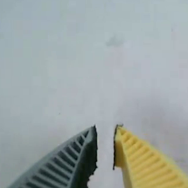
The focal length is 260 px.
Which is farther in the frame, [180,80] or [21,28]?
[21,28]

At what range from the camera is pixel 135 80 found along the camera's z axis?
246 mm

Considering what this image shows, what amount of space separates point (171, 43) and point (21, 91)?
0.523 ft

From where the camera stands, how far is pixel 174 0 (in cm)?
32.1

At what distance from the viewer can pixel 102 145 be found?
0.208 m

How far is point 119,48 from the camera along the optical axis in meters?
0.276

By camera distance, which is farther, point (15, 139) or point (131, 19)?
point (131, 19)

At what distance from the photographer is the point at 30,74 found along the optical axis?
0.874ft

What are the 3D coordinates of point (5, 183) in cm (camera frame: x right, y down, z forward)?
(-6.4, 6.4, 20.0)

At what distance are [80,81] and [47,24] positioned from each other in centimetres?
10.6

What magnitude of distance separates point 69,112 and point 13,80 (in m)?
0.073

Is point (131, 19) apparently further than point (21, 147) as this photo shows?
Yes

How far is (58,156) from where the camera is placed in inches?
4.05

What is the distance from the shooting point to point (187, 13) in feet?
0.988

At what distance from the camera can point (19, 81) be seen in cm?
26.2

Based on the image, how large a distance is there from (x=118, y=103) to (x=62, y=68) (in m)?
0.072

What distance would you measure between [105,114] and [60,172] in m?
0.133

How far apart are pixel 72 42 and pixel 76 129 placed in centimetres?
11.3

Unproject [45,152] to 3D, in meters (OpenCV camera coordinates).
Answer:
(-0.037, 0.045, 0.211)

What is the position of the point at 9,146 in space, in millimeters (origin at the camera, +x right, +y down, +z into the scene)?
(-67, 42, 218)

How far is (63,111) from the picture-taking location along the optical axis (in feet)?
0.765
